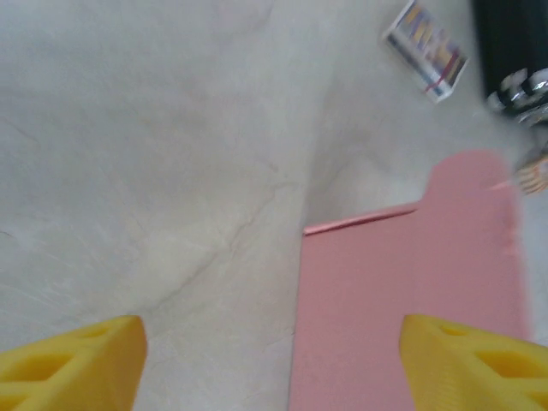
i need the depth for the tiny patterned card pack near <425, 50>
I need it in cm. Just the number.
32

In this photo, does the spot at pixel <160, 111> lie less than 11 cm from the point the shot was taken from?
no

Which of the spot at pixel <384, 308> and the spot at pixel <114, 300> is at the greater distance from the camera?
spot at pixel <114, 300>

Camera distance of the spot at pixel <34, 265> in cm? Just the number.
17

Could you estimate how far the spot at pixel <134, 105> is from the camera in cm? Just the number.
21

What's the length of the vector from the spot at pixel <134, 105> to the tiny patterned card pack near <425, 50> in cm? Just the number.
27

